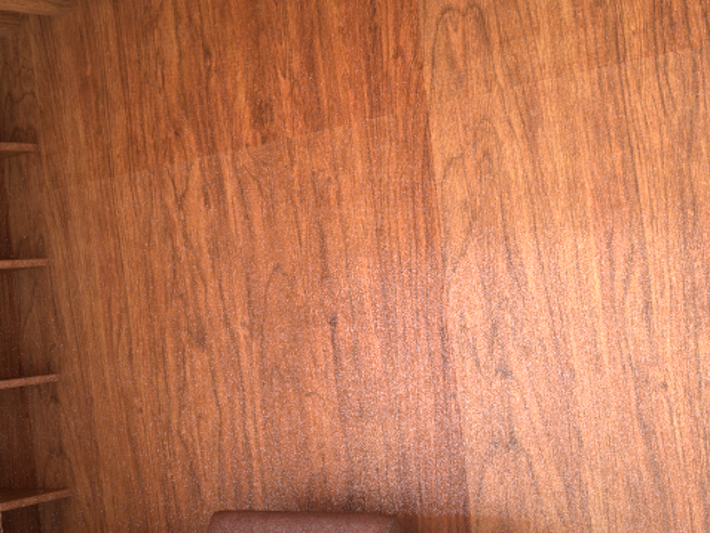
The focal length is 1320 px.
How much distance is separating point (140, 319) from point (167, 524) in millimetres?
633

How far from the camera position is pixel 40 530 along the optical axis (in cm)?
441

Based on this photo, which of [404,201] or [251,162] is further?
[251,162]

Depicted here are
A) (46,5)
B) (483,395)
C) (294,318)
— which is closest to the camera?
(483,395)

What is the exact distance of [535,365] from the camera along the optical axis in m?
3.15

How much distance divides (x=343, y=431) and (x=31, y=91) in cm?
165

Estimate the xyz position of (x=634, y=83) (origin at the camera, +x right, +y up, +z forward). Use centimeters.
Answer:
(62, 41, 295)

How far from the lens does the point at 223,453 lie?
3.84 meters

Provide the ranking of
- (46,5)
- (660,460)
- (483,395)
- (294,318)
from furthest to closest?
(46,5) → (294,318) → (483,395) → (660,460)

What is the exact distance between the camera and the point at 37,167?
4.33 m

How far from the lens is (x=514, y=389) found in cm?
319

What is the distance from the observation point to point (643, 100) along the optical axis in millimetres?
2939

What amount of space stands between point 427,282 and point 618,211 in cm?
57

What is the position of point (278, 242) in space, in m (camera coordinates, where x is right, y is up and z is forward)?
(-0.21, 0.07, 3.66)

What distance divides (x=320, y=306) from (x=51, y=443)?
1.29 m

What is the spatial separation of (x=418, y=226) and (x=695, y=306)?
78 cm

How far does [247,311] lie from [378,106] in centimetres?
73

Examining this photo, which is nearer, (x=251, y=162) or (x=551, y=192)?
(x=551, y=192)

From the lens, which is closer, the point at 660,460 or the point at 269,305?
the point at 660,460

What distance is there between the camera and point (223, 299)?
150 inches

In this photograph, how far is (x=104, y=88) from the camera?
4.10 metres

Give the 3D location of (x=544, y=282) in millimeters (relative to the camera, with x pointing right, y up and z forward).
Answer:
(449, -39, 3122)

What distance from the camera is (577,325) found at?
3.07m
